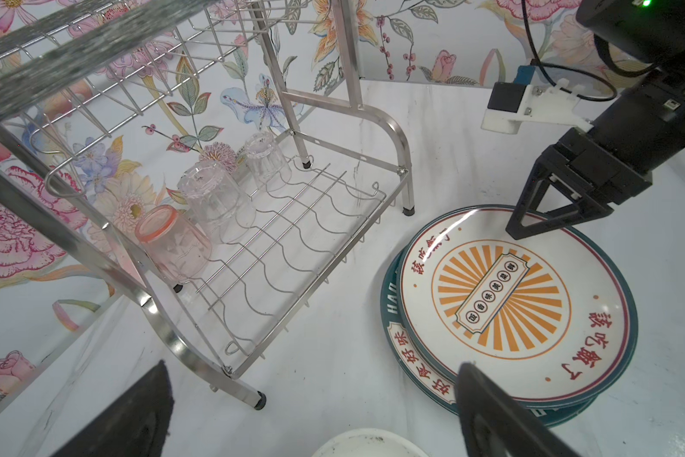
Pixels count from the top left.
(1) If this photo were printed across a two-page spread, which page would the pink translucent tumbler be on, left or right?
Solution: Left.
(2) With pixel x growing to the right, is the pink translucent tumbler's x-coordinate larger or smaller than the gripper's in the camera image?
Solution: Smaller.
